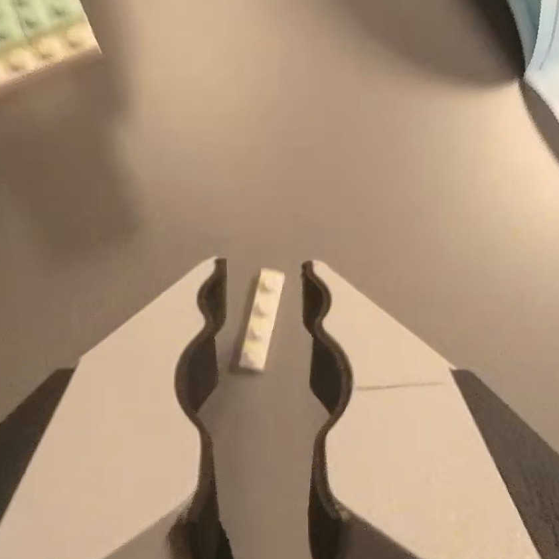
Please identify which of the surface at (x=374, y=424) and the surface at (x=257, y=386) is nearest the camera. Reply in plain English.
When the surface at (x=374, y=424) and the surface at (x=257, y=386) are compared by distance to the camera, the closer is the surface at (x=374, y=424).
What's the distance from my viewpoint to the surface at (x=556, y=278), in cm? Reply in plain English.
From the lens, the surface at (x=556, y=278) is about 18.5 cm away.
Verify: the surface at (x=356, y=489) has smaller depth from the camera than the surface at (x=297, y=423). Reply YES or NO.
YES
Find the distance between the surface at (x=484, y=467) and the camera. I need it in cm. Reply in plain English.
The surface at (x=484, y=467) sits 7.5 cm from the camera.
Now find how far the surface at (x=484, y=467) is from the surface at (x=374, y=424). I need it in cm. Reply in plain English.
The vector from the surface at (x=374, y=424) to the surface at (x=484, y=467) has a length of 1.7 cm.
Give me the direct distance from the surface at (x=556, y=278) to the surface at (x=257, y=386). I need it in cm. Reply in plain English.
Going straight from the surface at (x=556, y=278) to the surface at (x=257, y=386) covers 10.8 cm.
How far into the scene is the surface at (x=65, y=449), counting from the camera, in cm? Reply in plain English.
The picture puts the surface at (x=65, y=449) at a depth of 7.7 cm.
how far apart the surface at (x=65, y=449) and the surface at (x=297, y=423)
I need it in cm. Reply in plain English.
A string stretched from the surface at (x=65, y=449) to the surface at (x=297, y=423) would measure 10.0 cm.
